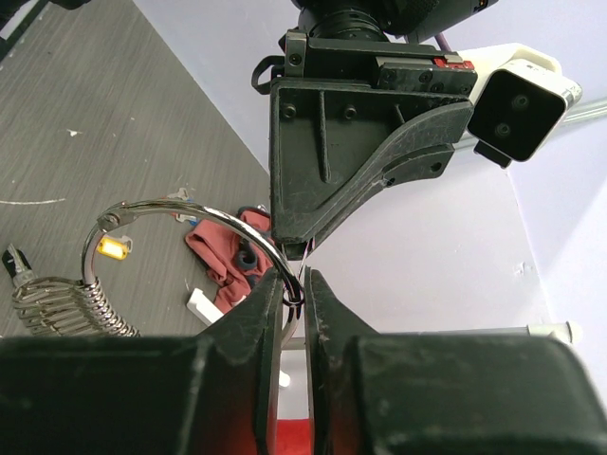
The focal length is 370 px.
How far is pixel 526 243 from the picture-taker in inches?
31.31

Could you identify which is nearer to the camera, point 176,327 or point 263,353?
point 263,353

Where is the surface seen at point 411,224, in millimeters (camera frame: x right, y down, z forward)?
(283, -19, 932)

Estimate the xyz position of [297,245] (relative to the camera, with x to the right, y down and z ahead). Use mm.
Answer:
(0, 5, 150)

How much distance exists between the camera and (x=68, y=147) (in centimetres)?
48.7

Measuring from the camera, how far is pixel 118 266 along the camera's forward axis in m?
0.525

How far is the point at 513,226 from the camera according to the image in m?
0.826

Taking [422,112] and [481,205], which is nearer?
[422,112]

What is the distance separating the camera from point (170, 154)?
26.47 inches

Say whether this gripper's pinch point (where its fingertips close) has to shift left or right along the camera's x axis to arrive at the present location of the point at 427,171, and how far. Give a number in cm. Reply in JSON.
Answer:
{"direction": "right", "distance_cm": 7.3}

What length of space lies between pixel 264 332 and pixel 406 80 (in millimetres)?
145

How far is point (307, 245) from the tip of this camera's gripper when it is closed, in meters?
0.014

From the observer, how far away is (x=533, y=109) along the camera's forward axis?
19.1cm

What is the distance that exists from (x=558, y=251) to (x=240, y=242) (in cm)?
65.5

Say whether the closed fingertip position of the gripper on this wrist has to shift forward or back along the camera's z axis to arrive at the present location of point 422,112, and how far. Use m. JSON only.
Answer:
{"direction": "forward", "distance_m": 0.035}

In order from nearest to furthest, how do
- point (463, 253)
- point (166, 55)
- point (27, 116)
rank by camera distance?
point (27, 116), point (166, 55), point (463, 253)

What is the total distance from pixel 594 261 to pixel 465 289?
0.805 feet

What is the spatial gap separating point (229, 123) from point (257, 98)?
4.41 inches

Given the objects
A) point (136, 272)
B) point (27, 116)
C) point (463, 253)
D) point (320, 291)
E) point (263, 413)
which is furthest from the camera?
point (463, 253)

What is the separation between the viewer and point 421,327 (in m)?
0.819

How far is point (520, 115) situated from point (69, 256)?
0.491 meters

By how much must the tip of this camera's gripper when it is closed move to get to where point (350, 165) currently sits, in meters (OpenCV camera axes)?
(0.026, -0.048, 0.018)

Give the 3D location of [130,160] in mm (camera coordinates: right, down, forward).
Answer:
(-264, -112, 583)

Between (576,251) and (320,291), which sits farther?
(576,251)

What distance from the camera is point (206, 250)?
67.3 cm

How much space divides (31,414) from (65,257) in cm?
50.2

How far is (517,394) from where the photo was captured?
0.031m
